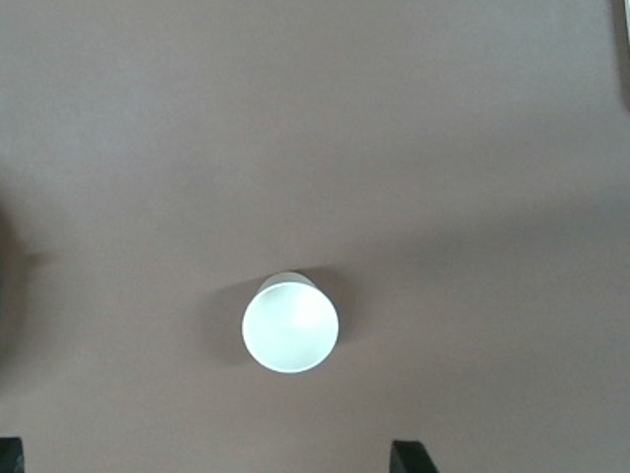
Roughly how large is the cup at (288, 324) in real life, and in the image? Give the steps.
Real size ≈ 7.6 cm
Endpoints: (257, 293), (323, 359)
Size in the image = √((323 - 257)² + (359 - 293)²) = 93 px
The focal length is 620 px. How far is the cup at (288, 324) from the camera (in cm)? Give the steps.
Distance from the camera = focal length × real size / size in the image = 620 × 7.6 / 93 = 50.7 cm
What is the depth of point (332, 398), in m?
0.600
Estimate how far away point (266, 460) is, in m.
0.613
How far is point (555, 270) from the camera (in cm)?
57.1
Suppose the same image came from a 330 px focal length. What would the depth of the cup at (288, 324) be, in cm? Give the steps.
Distance from the camera = focal length × real size / size in the image = 330 × 7.6 / 93 = 27.0 cm
